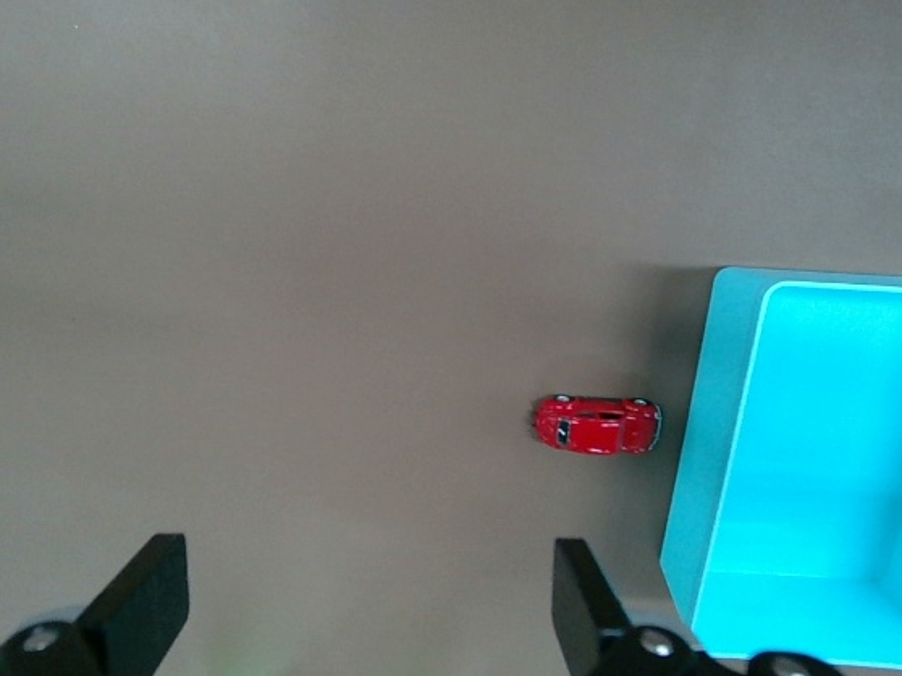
the car at (584, 426) estimated length - 11.1 cm.
the blue box at (796, 549) distance to camera - 59.8 cm.
the car at (584, 426) - width - 4.9 cm.
